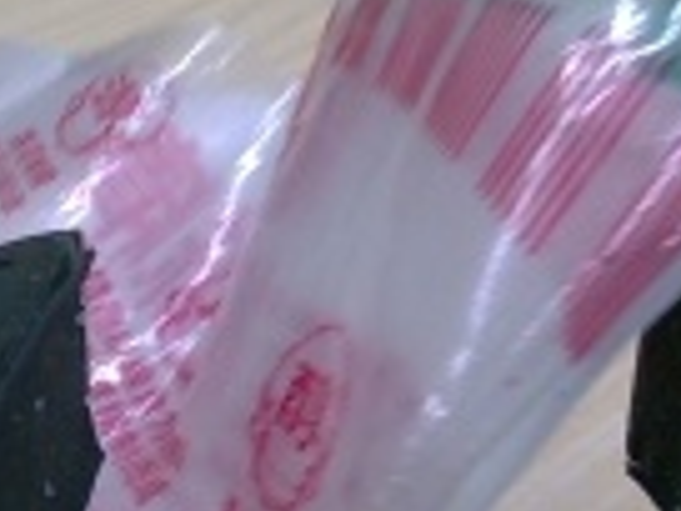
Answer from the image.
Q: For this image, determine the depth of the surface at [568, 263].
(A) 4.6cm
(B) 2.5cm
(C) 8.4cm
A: C
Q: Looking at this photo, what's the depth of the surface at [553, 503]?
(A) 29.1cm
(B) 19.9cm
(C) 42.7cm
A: B
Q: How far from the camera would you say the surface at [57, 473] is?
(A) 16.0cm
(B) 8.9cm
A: B
